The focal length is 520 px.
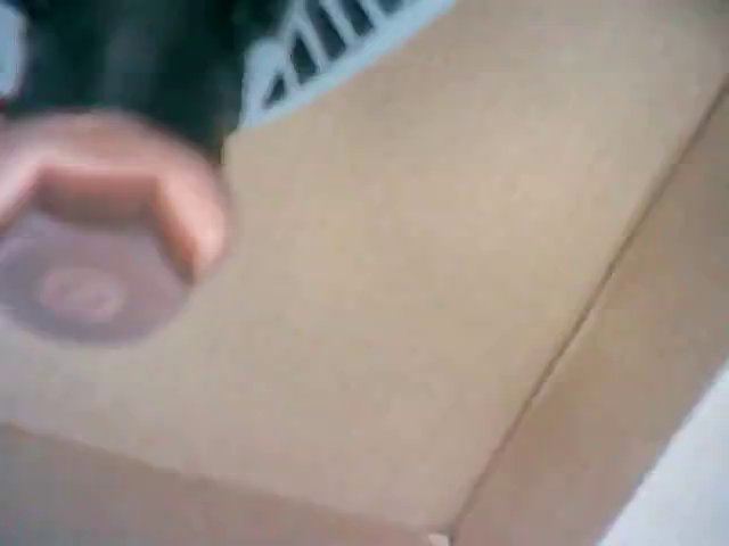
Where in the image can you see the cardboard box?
[456,286]

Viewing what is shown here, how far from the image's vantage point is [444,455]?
0.246m
